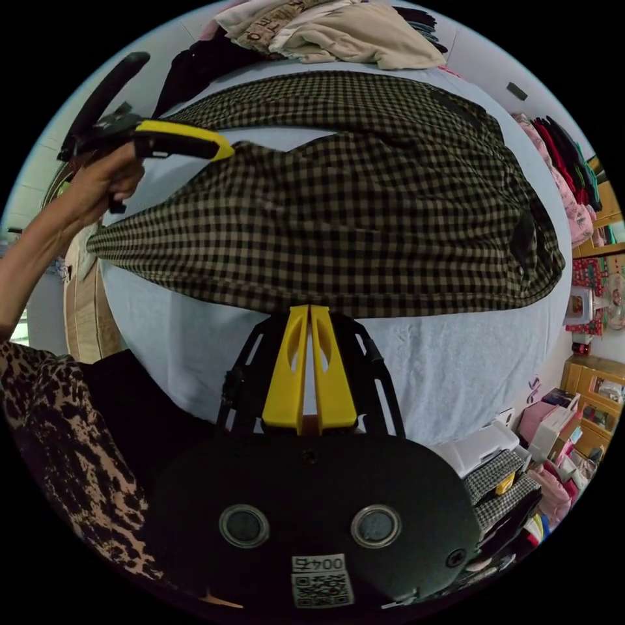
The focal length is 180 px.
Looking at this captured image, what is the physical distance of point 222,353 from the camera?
0.240 metres

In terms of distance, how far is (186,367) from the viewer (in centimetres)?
24.8

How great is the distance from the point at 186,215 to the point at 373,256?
287mm

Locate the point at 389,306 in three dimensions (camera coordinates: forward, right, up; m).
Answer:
(0.206, 0.093, 0.013)

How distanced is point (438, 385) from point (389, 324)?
0.120m

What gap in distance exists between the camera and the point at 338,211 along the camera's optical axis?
207 millimetres

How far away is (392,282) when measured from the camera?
8.22 inches

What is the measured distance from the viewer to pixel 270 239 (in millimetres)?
220

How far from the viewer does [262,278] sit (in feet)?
0.739

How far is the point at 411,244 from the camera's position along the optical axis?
0.643 feet

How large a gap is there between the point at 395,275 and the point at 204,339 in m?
0.280

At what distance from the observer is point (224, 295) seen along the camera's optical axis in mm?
228

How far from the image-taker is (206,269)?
23.0cm

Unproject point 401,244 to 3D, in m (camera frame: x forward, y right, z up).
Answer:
(0.198, 0.111, 0.089)

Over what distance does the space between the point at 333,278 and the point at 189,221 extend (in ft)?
0.798

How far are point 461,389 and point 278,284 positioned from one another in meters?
0.309

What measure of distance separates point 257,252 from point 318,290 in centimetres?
9.5

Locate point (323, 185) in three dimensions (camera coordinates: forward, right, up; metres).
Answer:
(0.197, 0.015, 0.168)
